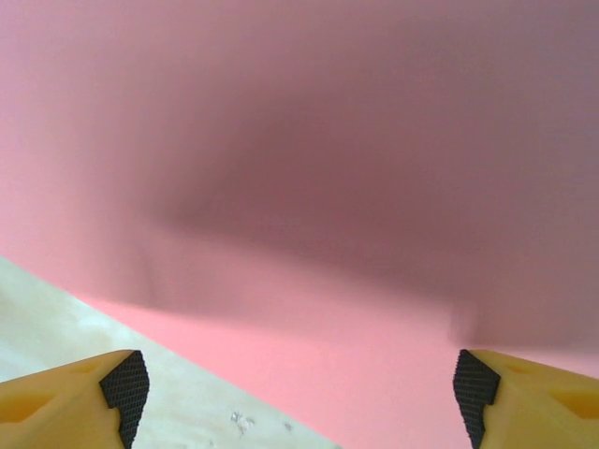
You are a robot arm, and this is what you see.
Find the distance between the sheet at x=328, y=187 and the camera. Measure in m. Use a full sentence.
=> The distance between the camera and the sheet at x=328, y=187 comes out to 0.089 meters.
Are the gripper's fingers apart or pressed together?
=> Apart
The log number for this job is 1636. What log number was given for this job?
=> The log number for this job is 1636.
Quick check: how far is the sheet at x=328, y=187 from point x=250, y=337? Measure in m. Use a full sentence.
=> The segment joining the sheet at x=328, y=187 and point x=250, y=337 has a length of 0.052 meters.
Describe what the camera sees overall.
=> A plain pink surface fills most of the view, with soft, darker shadows across it. A pale surface with some grey marks shows at the lower left. A yellow gripper finger with a dark, textured pad reaches in from each of the lower corners.
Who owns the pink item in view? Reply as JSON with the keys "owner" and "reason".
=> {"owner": null, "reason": "The photo does not show who owns it."}
